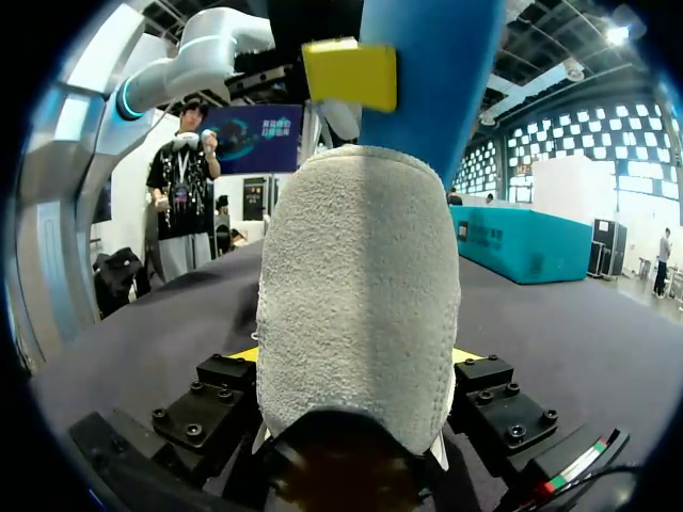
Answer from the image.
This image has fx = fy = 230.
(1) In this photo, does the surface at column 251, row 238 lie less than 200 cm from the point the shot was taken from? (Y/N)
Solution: N.
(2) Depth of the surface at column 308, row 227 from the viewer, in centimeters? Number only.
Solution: 6.5
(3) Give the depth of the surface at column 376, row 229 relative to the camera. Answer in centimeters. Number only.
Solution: 6.3
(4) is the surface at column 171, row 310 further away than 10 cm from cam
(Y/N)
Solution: Y.
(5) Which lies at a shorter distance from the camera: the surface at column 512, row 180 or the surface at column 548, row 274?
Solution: surface at column 548, row 274
